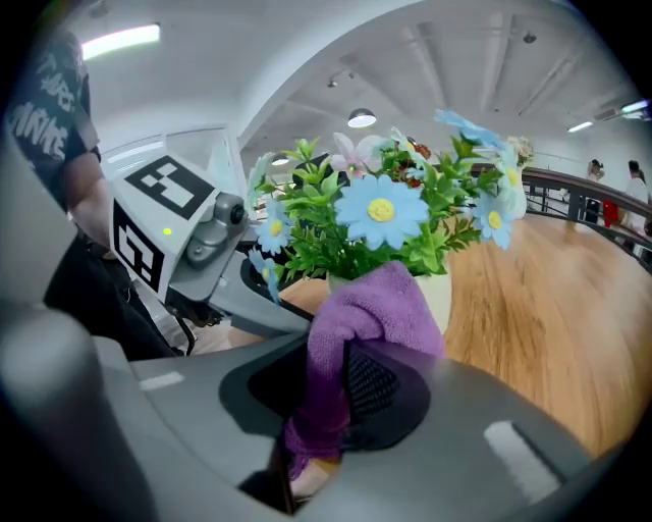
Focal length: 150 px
Along the viewing direction, how far away is pixel column 235, row 125 (cm)? Round it.

177

Compared to pixel column 309, row 296, how much farther from the lens is pixel column 236, row 133 (cm)? Round it.

159

Which has more distance from the camera: pixel column 361, row 115 or pixel column 223, row 133?

pixel column 361, row 115

Range to pixel column 233, row 143 (cm)? Round it.

184

How far does pixel column 236, row 133 sit from pixel column 361, row 115 (cm)? Round it.

204

